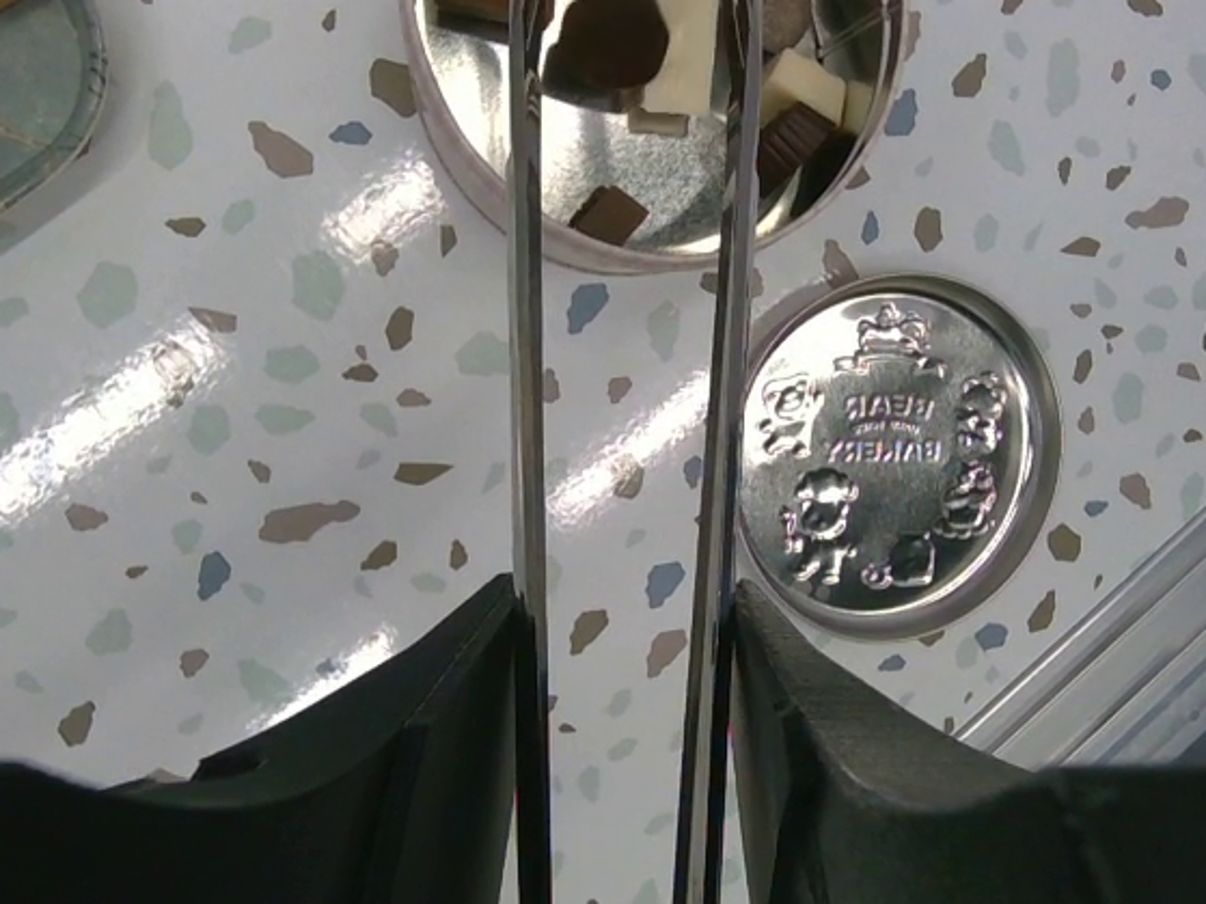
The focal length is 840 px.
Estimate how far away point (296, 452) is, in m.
0.267
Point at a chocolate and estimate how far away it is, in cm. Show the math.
Pixel: (611, 216)
Endpoints: (588, 201), (631, 236)
Size in the image = sqrt((631 - 588)^2 + (236 - 201)^2) = 55 px
Physical size ≈ 1.7 cm
Depth = focal length * physical size / size in the image = 840 * 1.7 / 55 = 26.0 cm
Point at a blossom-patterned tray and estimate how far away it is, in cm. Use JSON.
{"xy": [37, 57], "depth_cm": 22.9}
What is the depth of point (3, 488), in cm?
24.7
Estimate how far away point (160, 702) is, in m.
0.267
